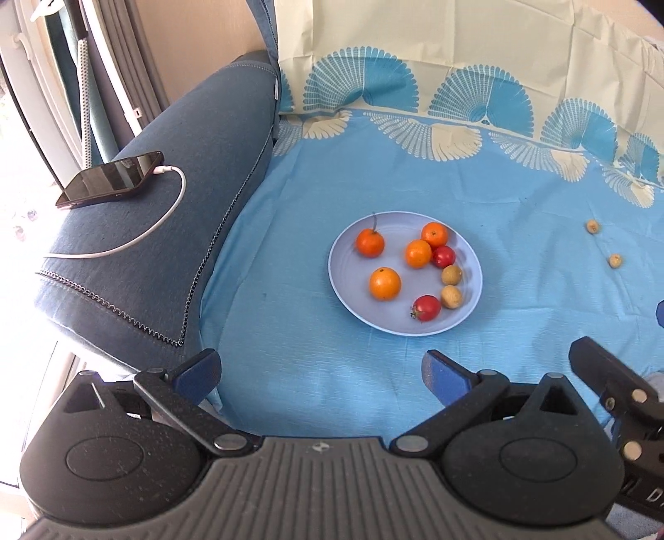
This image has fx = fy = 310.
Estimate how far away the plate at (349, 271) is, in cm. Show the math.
True size ~ 19.0 cm
Edge pixels: (329, 253), (480, 294)
Size in the image = sqrt((480 - 329)**2 + (294 - 253)**2) = 156 px
Distance from the camera = focal length * true size / size in the image = 310 * 19.0 / 156 = 37.8 cm
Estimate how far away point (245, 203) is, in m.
0.476
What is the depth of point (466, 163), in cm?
51.5
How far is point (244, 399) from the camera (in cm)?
30.0
